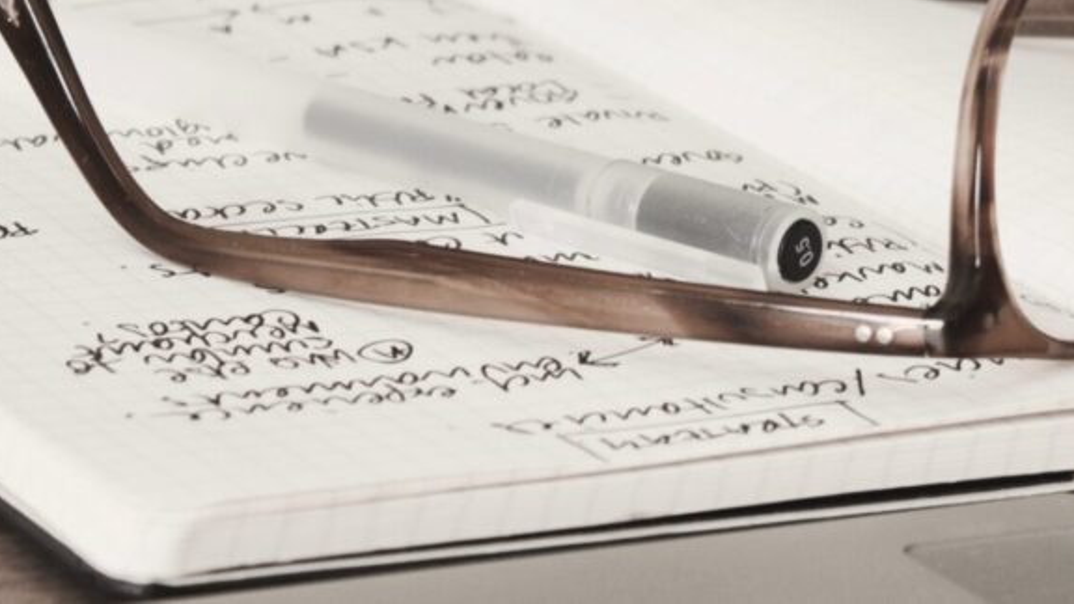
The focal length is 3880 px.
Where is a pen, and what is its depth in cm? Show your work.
Position in the image: (465, 161)
Endpoints: (73, 43), (817, 261)
Span in pixels = sqrt((817 - 73)^2 + (261 - 43)^2) = 775 px
Physical span: about 10.3 cm
Depth = focal length * physical span / span in pixels = 3880 * 10.3 / 775 = 51.6 cm
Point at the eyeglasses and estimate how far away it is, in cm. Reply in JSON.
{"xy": [987, 105], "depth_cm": 46.2}
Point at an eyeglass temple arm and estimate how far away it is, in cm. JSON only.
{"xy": [398, 261], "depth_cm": 47.0}
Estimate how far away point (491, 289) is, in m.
0.467
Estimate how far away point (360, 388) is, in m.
0.449
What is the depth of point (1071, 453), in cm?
45.9
